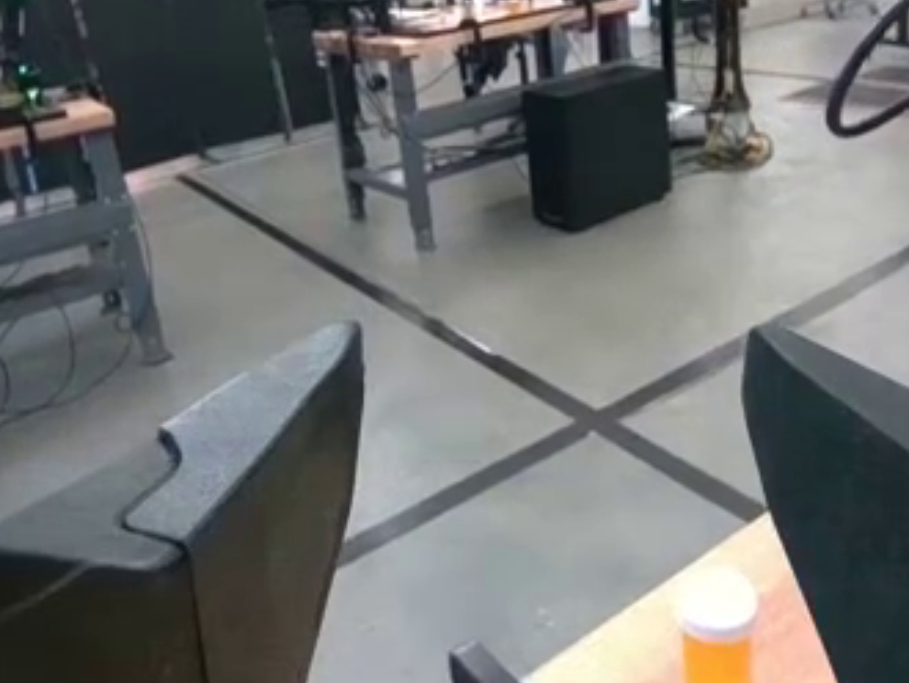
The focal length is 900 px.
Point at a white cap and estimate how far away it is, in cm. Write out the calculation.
Pixel: (720, 601)
Edges: (681, 604), (756, 604)
Size in the image = 756 − 681 = 75 px
True size ≈ 2.4 cm
Depth = focal length × true size / size in the image = 900 × 2.4 / 75 = 28.8 cm
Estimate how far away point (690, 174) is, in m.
4.171
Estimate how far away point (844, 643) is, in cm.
8.4
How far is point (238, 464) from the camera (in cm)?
6.8
